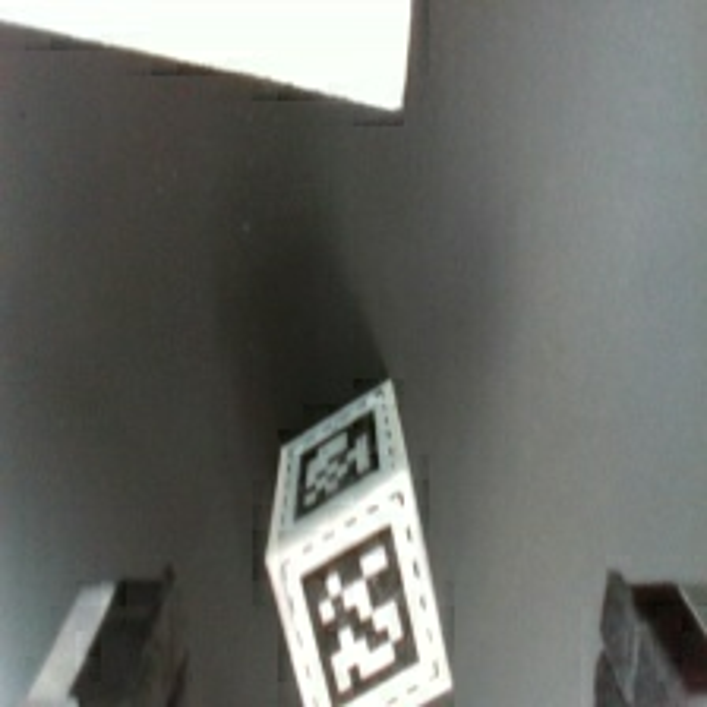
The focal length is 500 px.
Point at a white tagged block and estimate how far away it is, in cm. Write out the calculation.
Pixel: (348, 557)
Edge pixels: (268, 571), (420, 540)
Size in the image = sqrt((420 - 268)**2 + (571 - 540)**2) = 155 px
Real size ~ 3.1 cm
Distance from the camera = focal length * real size / size in the image = 500 * 3.1 / 155 = 10.0 cm
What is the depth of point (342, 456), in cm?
11.5
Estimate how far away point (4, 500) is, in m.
0.128
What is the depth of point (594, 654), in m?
0.142
